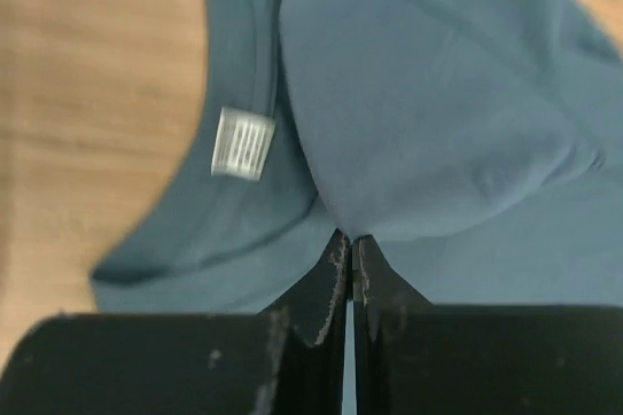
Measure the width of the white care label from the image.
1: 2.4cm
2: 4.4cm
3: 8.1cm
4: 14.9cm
1
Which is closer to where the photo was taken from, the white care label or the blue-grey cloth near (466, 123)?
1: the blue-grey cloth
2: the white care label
2
